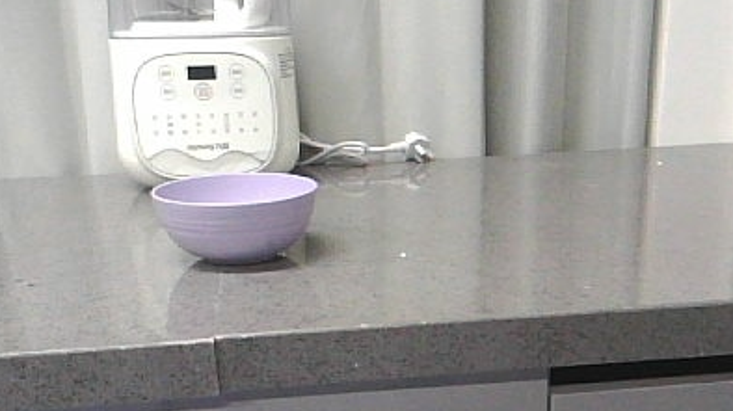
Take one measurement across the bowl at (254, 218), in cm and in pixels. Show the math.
True size ~ 11.7 cm
Endpoints: (159, 218), (309, 218)
Size in the image = 309 - 159 = 150 px
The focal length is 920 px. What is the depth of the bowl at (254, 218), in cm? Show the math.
Distance from the camera = focal length * true size / size in the image = 920 * 11.7 / 150 = 71.8 cm
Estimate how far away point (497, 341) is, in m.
0.611
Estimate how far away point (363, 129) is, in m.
1.202
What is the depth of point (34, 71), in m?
1.125
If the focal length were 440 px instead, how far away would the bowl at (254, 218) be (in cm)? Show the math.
Distance from the camera = focal length * true size / size in the image = 440 * 11.7 / 150 = 34.3 cm
